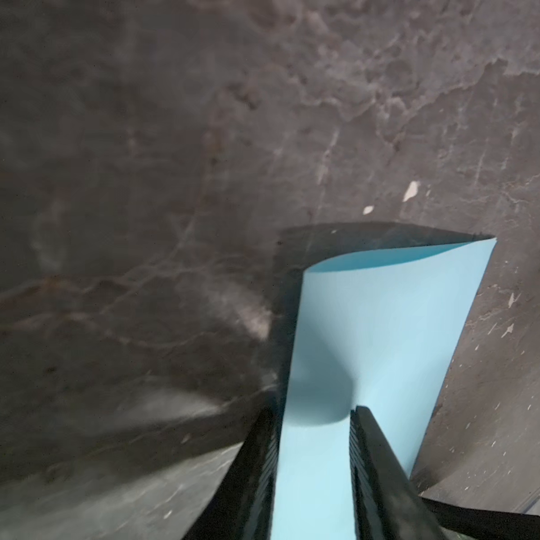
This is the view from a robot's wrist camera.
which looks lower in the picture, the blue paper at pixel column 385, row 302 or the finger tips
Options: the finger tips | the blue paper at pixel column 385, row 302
the finger tips
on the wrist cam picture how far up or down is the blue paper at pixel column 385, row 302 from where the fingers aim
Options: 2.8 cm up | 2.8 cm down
2.8 cm up
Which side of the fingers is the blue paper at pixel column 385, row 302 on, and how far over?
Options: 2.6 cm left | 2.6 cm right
2.6 cm right
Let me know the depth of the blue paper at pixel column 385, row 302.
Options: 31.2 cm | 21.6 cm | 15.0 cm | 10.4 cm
10.4 cm
